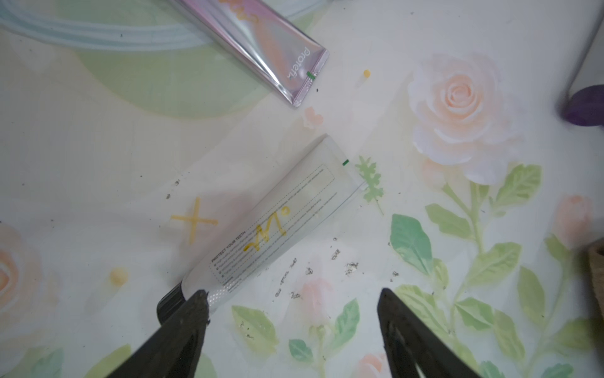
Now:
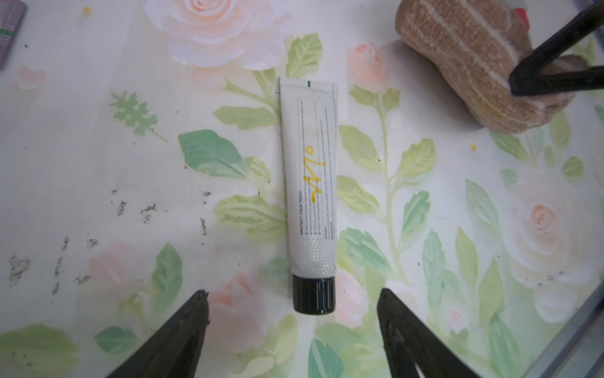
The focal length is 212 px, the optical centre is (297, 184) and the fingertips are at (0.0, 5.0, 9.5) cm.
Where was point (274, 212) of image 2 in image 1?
[438, 316]
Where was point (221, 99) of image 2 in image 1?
[436, 197]
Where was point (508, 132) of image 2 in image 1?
out of view
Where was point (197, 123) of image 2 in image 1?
[410, 210]
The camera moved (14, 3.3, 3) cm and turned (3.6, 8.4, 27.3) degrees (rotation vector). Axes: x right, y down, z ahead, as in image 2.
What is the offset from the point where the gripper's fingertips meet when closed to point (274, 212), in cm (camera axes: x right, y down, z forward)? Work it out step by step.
Match in image 1: (438, 316)
Lens distortion: small
Corrected for the turn = (438, 316) rotated by (-3.6, -8.4, -27.3) degrees = (444, 252)
Disparity in x = 444 - 274 = 170 px
Pixels from centre = 444 - 297 = 147 px
Depth = (focal length × move right - pixels from centre × move ahead) / disparity = (212 × 14 - 147 × 3) / 170 = (2968 - 441) / 170 = 2527 / 170 = 14.9 cm
Right of the camera = (x - centre x) × depth / focal length = (274 - 297) × 14.9 / 212 = -1.6 cm
Down from the camera = (y - centre y) × depth / focal length = (212 - 184) × 14.9 / 212 = 2.0 cm
Offset = (right, down, depth) - fingertips = (-1.6, 2.0, 14.9) - (0.0, 5.0, 9.5) = (-1.6, -3.0, 5.4) cm
If I closed now, would that point be between the fingertips? no
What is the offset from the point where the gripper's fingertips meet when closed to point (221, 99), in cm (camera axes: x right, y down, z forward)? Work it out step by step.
Match in image 1: (436, 197)
Lens distortion: small
Corrected for the turn = (436, 197) rotated by (-3.6, -8.4, -27.3) degrees = (390, 155)
Disparity in x = 390 - 221 = 169 px
Pixels from centre = 390 - 297 = 93 px
Depth = (focal length × move right - pixels from centre × move ahead) / disparity = (212 × 14 - 93 × 3) / 169 = (2968 - 279) / 169 = 2689 / 169 = 15.9 cm
Right of the camera ≈ -5.7 cm
Down from the camera ≈ -6.0 cm
Offset = (right, down, depth) - fingertips = (-5.7, -6.0, 15.9) - (0.0, 5.0, 9.5) = (-5.7, -11.0, 6.4) cm
If I closed now, would that point be between the fingertips? no
